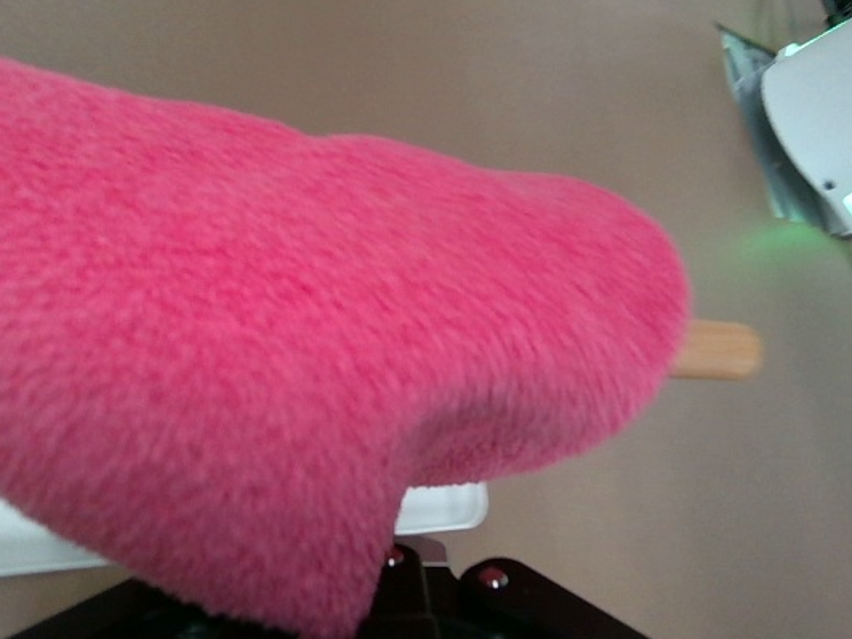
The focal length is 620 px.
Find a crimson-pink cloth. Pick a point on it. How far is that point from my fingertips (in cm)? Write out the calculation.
Where the fingertips would meet: pixel (359, 509), depth ~ 16.4 cm
Crimson-pink cloth: pixel (199, 330), depth ~ 8.1 cm
Ahead = object depth - fingertip depth = 8.1 - 16.4 = -8.3 cm
Right of the fingertips ~ -1.6 cm
Down from the fingertips ~ -5.5 cm
Straight-line distance = sqrt(ahead**2 + right**2 + down**2) = sqrt((-8.3)**2 + (-1.6)**2 + (-5.5)**2) = 10.1 cm
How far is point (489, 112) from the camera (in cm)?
34.2
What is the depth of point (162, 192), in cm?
9.1
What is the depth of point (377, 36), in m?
0.325
